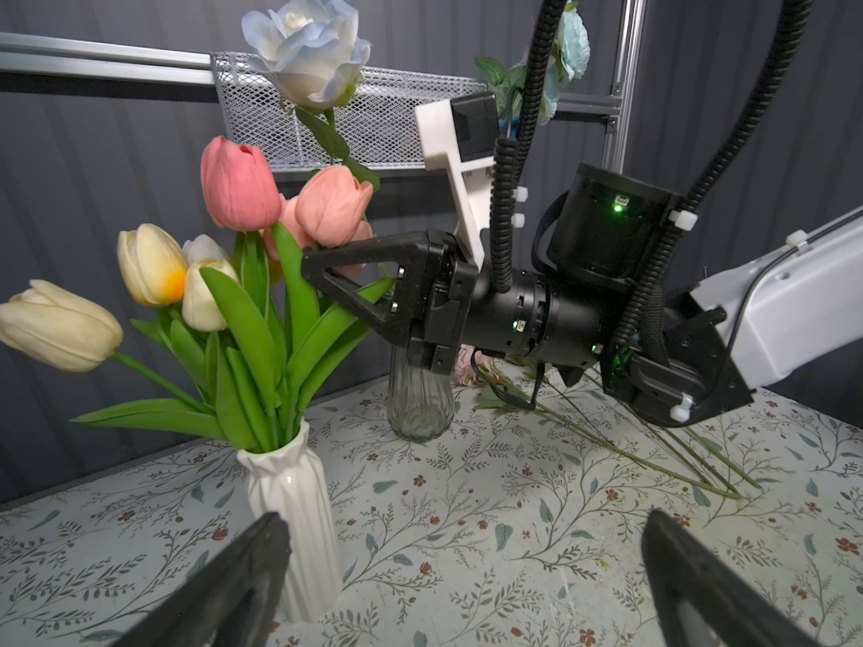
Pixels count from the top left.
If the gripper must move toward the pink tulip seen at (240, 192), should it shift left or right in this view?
left
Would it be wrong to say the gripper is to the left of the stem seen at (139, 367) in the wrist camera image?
yes
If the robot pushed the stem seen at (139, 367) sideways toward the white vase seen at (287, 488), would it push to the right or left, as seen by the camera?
right
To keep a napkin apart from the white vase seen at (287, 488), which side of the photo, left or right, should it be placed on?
right
